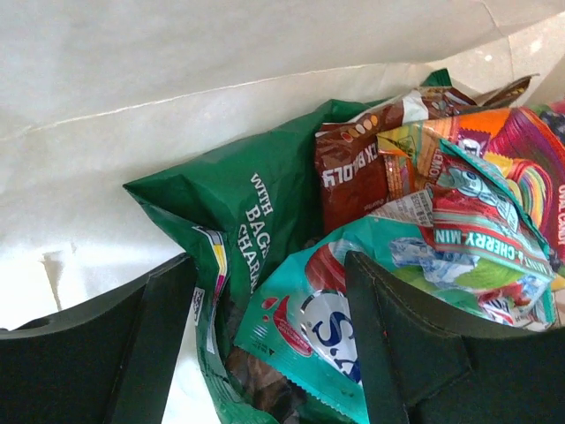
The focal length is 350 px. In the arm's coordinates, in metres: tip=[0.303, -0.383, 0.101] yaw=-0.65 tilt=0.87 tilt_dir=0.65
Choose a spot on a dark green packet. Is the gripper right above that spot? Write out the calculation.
Dark green packet: pixel (240, 207)
Going straight down, the gripper lands at: (269, 259)
Offset right in the image: about -0.015 m
Offset up in the image: about 0.024 m
Image right, in the arm's axes = (cos(yaw), sin(yaw)) = (cos(-0.65), sin(-0.65)) = (0.796, -0.605)
Image up, in the arm's axes = (-sin(yaw), cos(yaw)) = (0.605, 0.796)
Move = offset right * image right + offset up * image up = -0.015 * (0.796, -0.605) + 0.024 * (0.605, 0.796) = (0.003, 0.028) m
Goal = tip + move = (0.303, -0.383) + (0.003, 0.028) = (0.306, -0.355) m
Distance to move = sqrt(0.003^2 + 0.028^2) = 0.028 m
Lined up (within 0.02 m)? 0.028 >= 0.02, so no
